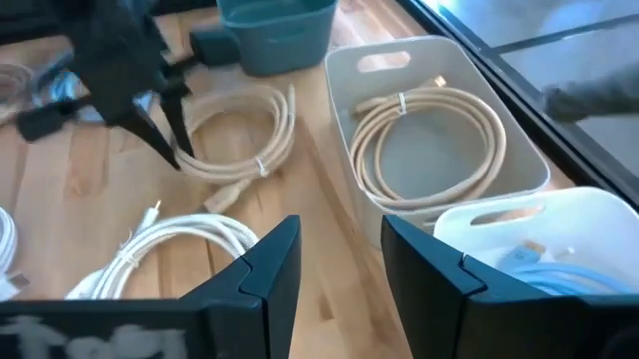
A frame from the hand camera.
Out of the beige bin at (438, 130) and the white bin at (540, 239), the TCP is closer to the white bin.
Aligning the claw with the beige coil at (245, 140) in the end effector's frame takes 9.4 cm left and 3.3 cm down.
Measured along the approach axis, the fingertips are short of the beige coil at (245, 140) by 26.8 cm.
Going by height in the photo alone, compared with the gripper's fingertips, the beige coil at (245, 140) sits higher.
